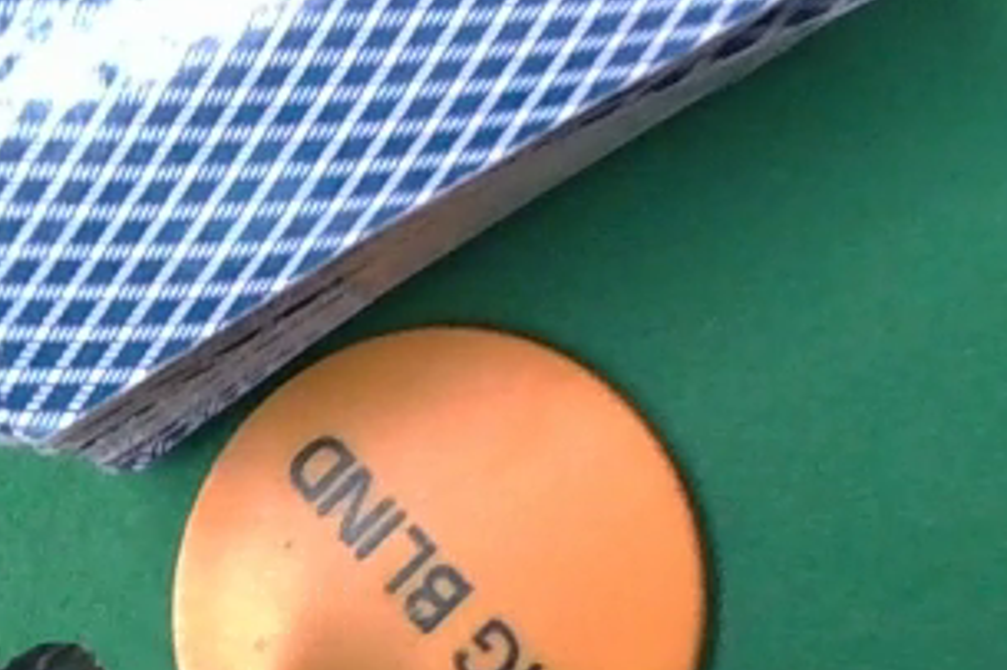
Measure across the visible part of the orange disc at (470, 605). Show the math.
Actual span ≈ 4.8 cm
Opposite edges: (176, 605), (704, 605)
Span in the image = 704 - 176 = 528 px
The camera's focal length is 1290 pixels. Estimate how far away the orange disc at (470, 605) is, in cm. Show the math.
Distance from the camera = focal length · actual span / span in the image = 1290 · 4.8 / 528 = 11.7 cm
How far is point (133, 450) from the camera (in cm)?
11.3
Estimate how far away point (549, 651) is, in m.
0.114
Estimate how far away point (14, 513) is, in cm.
12.4
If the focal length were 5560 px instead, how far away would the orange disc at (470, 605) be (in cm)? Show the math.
Distance from the camera = focal length · actual span / span in the image = 5560 · 4.8 / 528 = 50.5 cm
